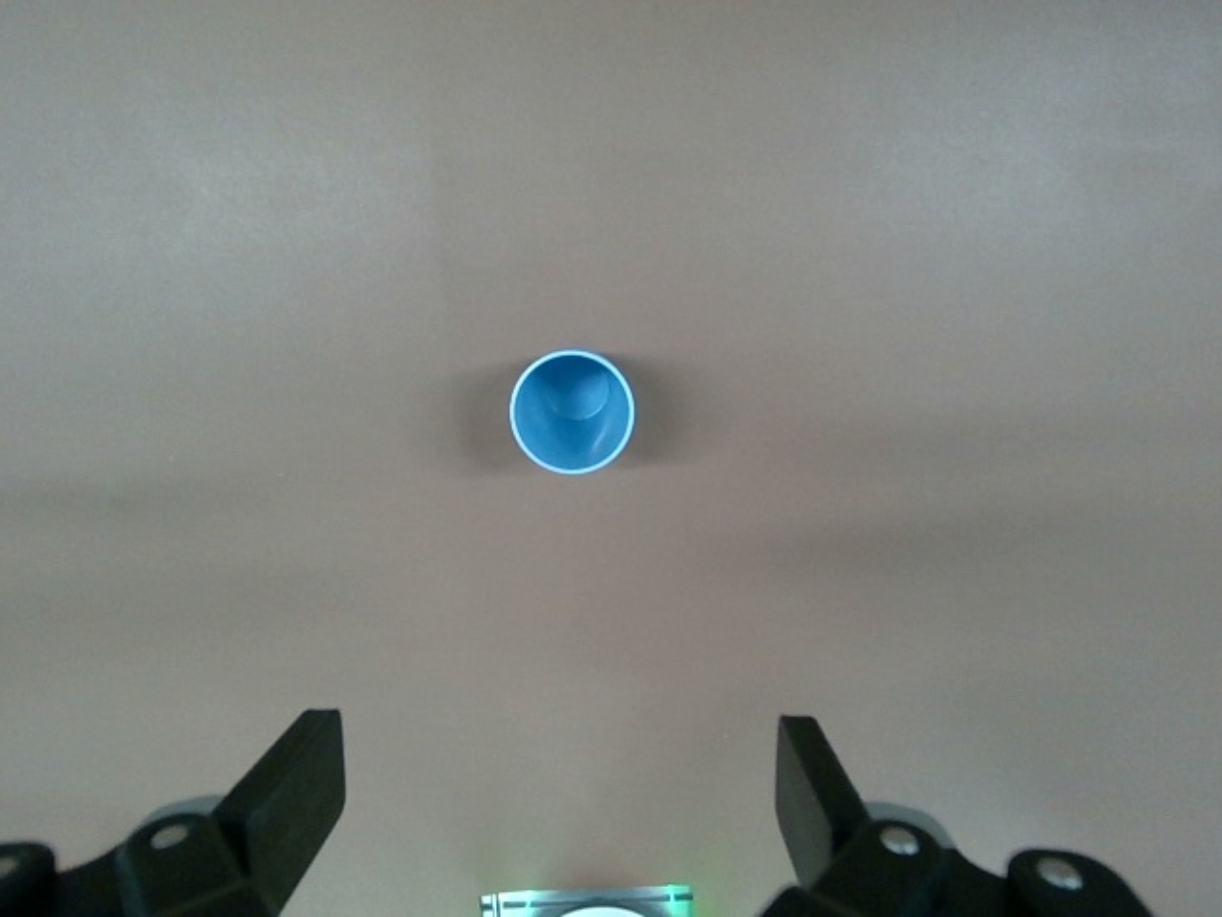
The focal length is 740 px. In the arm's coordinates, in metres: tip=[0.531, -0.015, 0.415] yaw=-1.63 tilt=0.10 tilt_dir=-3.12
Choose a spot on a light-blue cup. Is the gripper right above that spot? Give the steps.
Light-blue cup: pixel (569, 402)
Where the gripper would land: (591, 426)
Gap right in the image ≈ -0.016 m
Gap up in the image ≈ 0.015 m
Image right, in the arm's axes = (cos(yaw), sin(yaw)) = (cos(-1.63), sin(-1.63)) = (-0.059, -0.998)
Image up, in the arm's axes = (-sin(yaw), cos(yaw)) = (0.998, -0.059)
Move = gap right × image right + gap up × image up = -0.016 × (-0.059, -0.998) + 0.015 × (0.998, -0.059) = (0.016, 0.015) m
New position = tip + move = (0.531, -0.015) + (0.016, 0.015) = (0.547, 0.000) m
Distance to move = √(0.016² + 0.015²) = 0.022 m
Lined up (within 0.02 m)? 0.022 ≥ 0.02, so no
